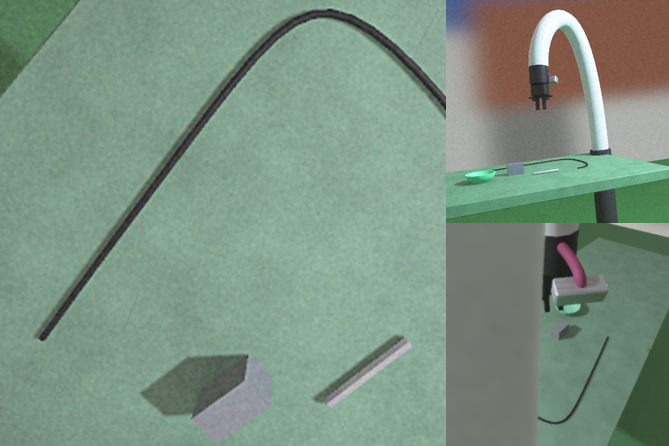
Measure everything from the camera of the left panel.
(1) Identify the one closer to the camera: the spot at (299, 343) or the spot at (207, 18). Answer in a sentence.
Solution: That would be the spot at (207, 18).
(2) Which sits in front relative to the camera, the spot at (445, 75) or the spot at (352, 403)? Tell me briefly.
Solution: The spot at (445, 75).
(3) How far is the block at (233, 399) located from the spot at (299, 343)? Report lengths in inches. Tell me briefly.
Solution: About 2.6in.
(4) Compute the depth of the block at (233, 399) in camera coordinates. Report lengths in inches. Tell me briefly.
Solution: Depth: 12.6in.
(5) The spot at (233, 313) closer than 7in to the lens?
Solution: No.
